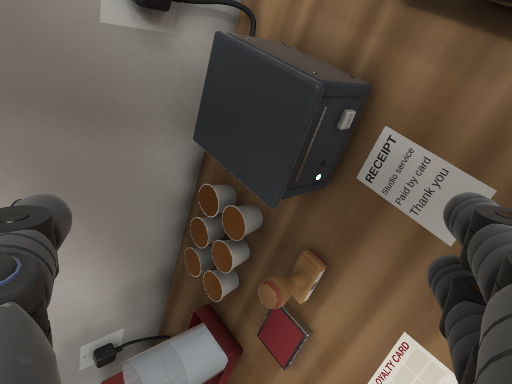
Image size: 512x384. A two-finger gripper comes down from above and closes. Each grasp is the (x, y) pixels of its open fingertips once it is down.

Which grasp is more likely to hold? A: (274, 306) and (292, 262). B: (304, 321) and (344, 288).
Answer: A

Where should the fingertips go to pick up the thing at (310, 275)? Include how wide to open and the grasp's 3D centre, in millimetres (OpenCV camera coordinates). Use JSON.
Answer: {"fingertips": [[268, 272], [300, 306]], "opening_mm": 51, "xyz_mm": [30, 103, 369]}

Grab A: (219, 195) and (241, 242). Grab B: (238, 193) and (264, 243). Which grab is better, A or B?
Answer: B

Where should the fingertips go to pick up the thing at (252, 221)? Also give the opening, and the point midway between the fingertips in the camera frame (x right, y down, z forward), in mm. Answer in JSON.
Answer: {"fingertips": [[242, 194], [257, 243]], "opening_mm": 67, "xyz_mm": [-8, 35, 450]}

